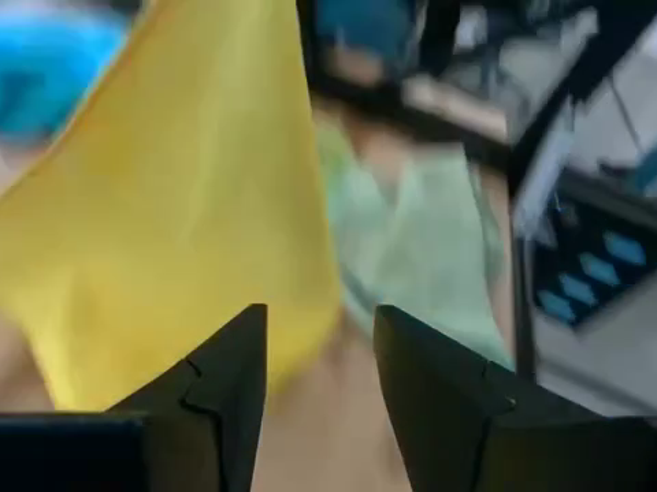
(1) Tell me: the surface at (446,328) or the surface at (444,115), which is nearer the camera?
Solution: The surface at (446,328).
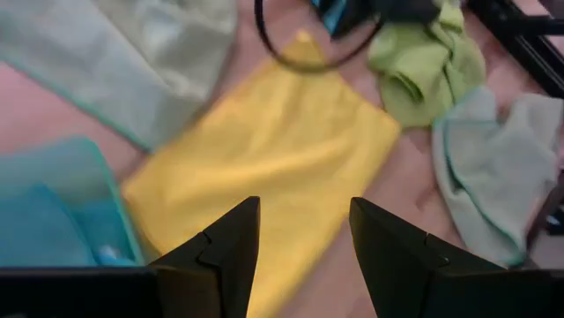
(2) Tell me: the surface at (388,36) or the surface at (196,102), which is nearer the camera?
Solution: The surface at (196,102).
